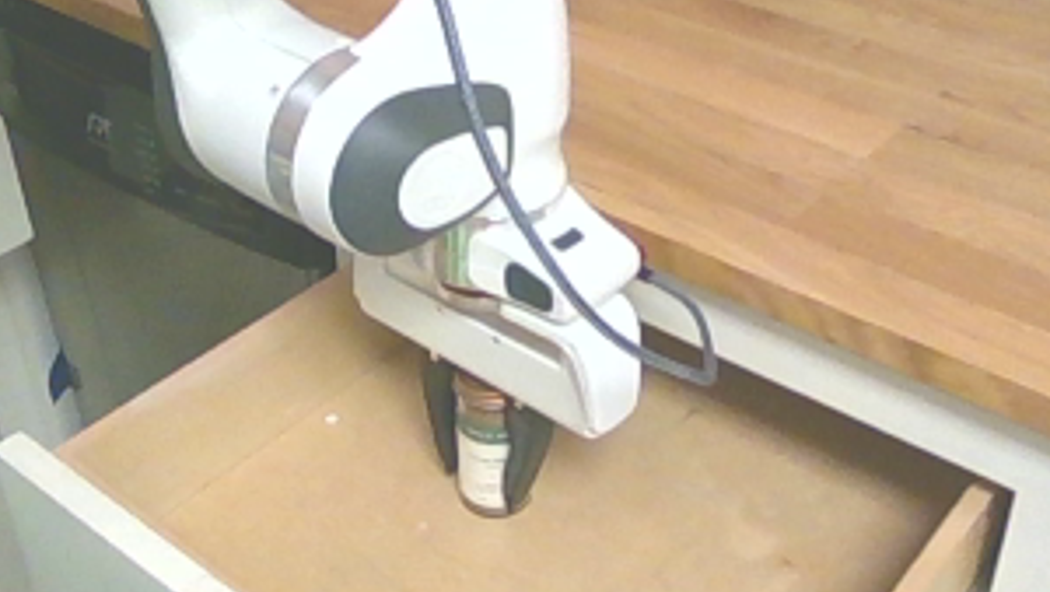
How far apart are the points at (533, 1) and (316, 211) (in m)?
0.150
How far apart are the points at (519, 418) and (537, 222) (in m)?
0.135
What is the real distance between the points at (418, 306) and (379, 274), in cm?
3.4
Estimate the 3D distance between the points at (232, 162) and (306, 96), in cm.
6.0
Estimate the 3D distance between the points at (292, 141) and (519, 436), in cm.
25.8
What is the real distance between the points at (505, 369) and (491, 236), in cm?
9.6
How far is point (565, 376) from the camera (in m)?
0.745
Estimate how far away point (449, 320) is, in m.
0.799
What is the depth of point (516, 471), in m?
0.819
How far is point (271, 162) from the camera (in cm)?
65.0
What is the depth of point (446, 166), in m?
0.638
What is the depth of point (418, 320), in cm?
82.0
